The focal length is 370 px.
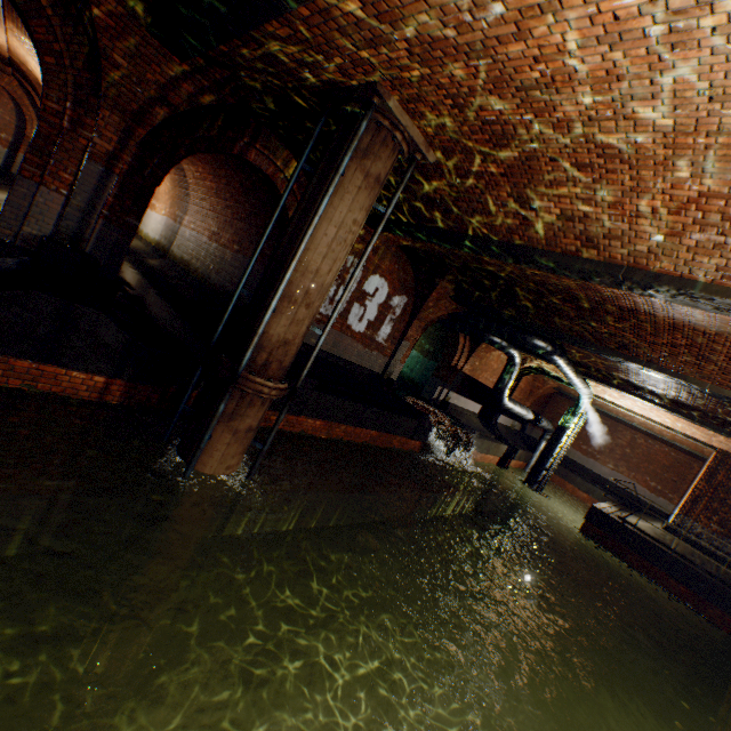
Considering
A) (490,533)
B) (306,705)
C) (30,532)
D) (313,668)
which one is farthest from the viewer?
(490,533)

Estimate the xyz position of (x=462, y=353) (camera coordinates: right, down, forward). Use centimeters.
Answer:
(450, -56, 1703)

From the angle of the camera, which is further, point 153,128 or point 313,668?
point 313,668

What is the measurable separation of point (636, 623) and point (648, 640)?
53cm

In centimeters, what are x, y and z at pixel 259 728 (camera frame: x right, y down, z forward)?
(-190, 652, 657)

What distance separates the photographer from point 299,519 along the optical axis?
10797 mm

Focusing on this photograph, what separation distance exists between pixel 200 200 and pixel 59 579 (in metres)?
14.6

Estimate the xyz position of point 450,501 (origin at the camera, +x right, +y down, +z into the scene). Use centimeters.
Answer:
(414, 665, 1780)

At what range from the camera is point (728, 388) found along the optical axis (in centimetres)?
779

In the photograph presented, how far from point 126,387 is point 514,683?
13516 mm

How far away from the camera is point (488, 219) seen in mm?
6227

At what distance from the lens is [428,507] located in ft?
53.9

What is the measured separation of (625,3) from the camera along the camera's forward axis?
244 cm

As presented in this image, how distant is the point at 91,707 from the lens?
219 inches

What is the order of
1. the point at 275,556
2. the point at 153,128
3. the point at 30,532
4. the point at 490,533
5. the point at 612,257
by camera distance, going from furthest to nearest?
the point at 490,533, the point at 275,556, the point at 153,128, the point at 30,532, the point at 612,257

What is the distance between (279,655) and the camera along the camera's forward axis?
7961 millimetres

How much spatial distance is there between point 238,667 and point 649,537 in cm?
1534

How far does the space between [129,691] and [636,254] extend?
10.2 m

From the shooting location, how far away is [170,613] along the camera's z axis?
7.30 meters

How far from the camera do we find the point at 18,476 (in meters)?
5.78

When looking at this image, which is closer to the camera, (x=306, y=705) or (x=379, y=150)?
(x=379, y=150)

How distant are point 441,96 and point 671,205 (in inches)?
112

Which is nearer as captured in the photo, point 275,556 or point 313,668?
point 313,668
